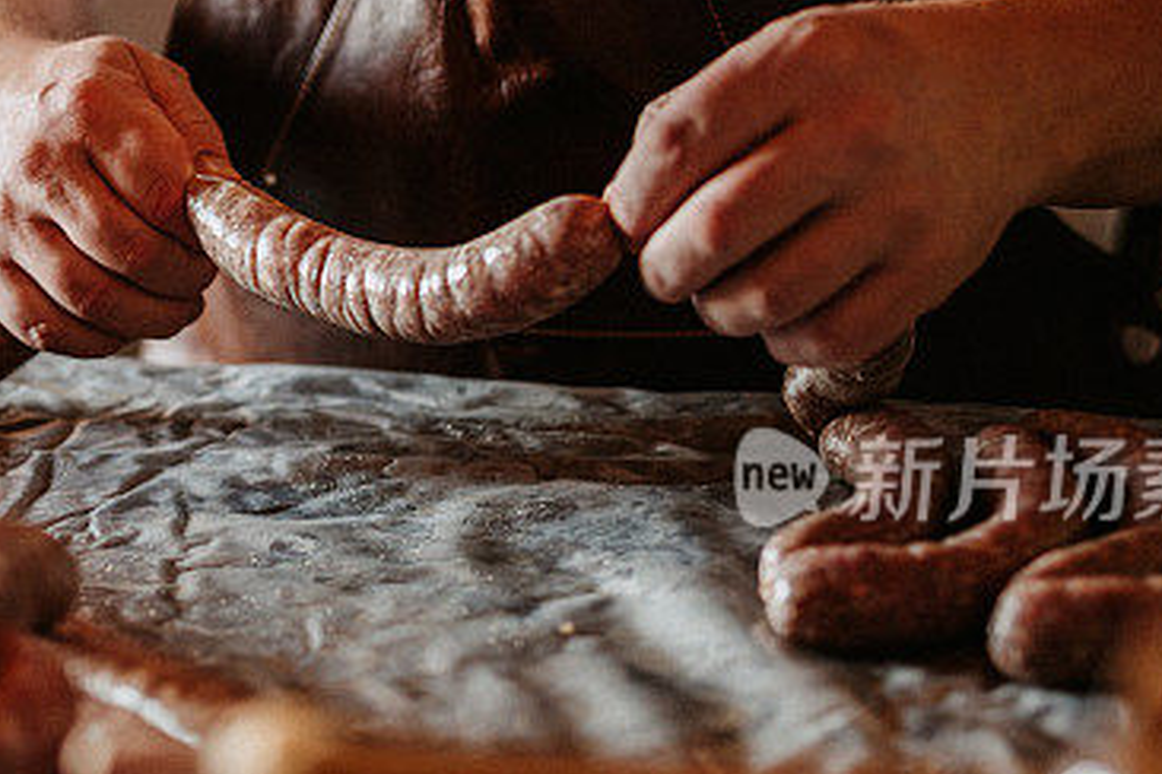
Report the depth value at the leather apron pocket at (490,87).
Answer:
122 centimeters
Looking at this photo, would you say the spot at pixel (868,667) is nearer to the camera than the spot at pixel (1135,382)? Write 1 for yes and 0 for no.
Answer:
1
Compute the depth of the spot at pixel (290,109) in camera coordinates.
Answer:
126 centimeters
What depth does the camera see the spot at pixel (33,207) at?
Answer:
116 centimeters
